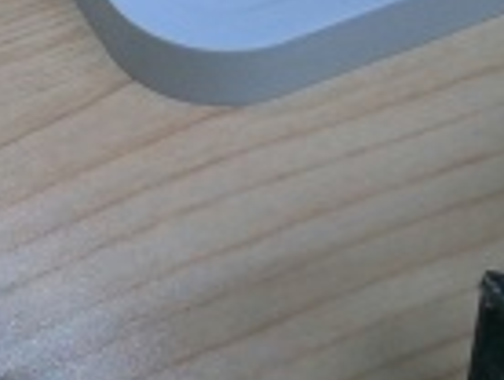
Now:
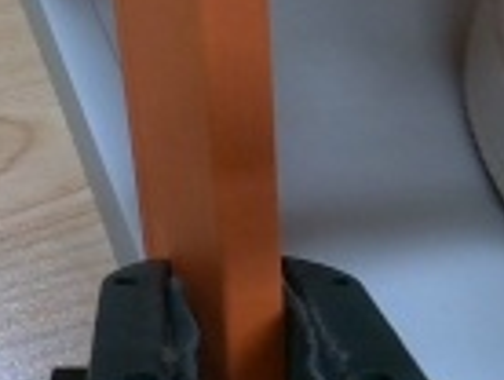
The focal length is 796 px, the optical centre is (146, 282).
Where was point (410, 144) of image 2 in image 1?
out of view
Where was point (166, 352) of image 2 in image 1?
on the gripper
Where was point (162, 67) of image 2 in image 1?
out of view
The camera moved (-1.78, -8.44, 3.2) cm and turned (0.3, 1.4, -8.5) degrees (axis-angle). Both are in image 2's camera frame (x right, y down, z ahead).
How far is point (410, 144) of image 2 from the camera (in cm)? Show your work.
Match in image 1: out of view, so can't triangulate
Depth ≈ 14.3 cm
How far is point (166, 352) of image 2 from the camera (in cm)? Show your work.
Match in image 1: it moves with the camera, so can't triangulate
Depth ≈ 7.8 cm
